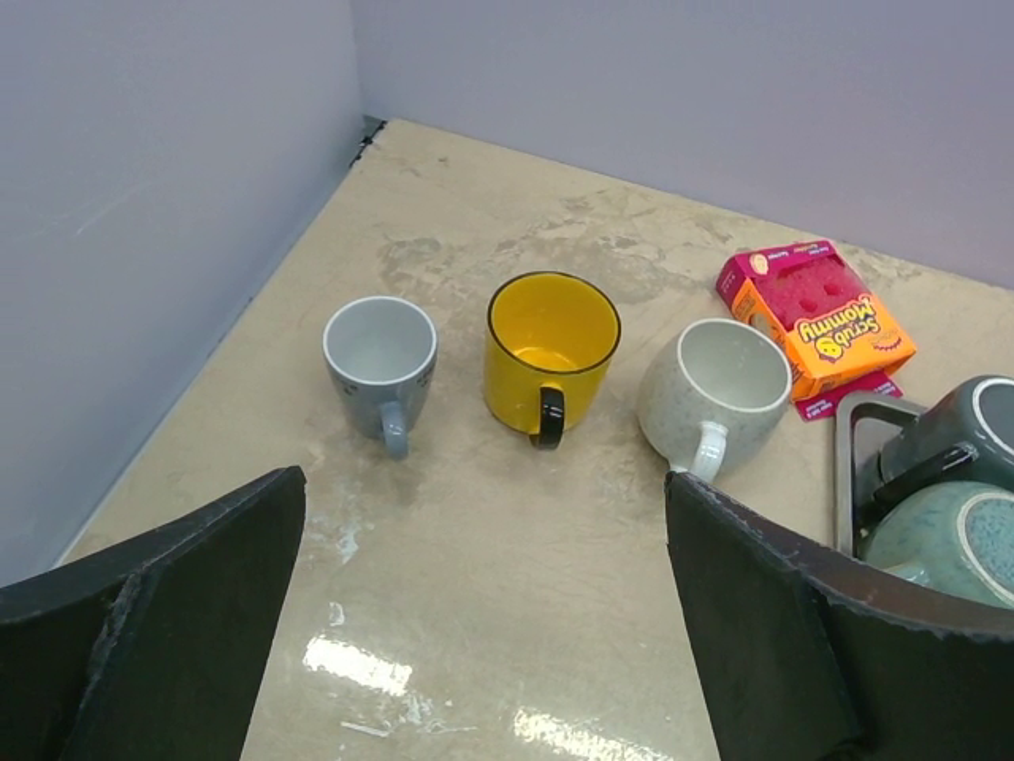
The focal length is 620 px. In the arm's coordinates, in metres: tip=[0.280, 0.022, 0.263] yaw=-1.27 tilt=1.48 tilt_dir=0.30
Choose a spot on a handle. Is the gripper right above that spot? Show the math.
Handle: at (550, 397)
Spot straight below the gripper: (455, 693)
Error right in the image ≈ 0.047 m
Error up in the image ≈ 0.152 m
Image right, in the arm's axes = (cos(yaw), sin(yaw)) = (cos(-1.27), sin(-1.27)) = (0.296, -0.955)
Image up, in the arm's axes = (-sin(yaw), cos(yaw)) = (0.955, 0.296)
Move = error right · image right + error up · image up = 0.047 · (0.296, -0.955) + 0.152 · (0.955, 0.296) = (0.159, 0.000) m
Goal = tip + move = (0.280, 0.022) + (0.159, 0.000) = (0.439, 0.022) m
Distance to move = √(0.159² + 0.000²) = 0.159 m
Lined up (within 0.02 m)? 0.159 ≥ 0.02, so no
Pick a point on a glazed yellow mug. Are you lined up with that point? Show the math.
Glazed yellow mug: at (550, 324)
Spot straight below the gripper: (455, 693)
Error right in the image ≈ 0.056 m
Error up in the image ≈ 0.245 m
Image right, in the arm's axes = (cos(yaw), sin(yaw)) = (cos(-1.27), sin(-1.27)) = (0.296, -0.955)
Image up, in the arm's axes = (-sin(yaw), cos(yaw)) = (0.955, 0.296)
Move = error right · image right + error up · image up = 0.056 · (0.296, -0.955) + 0.245 · (0.955, 0.296) = (0.251, 0.019) m
Goal = tip + move = (0.280, 0.022) + (0.251, 0.019) = (0.531, 0.041) m
Distance to move = √(0.251² + 0.019²) = 0.252 m
Lined up (within 0.02 m)? 0.252 ≥ 0.02, so no
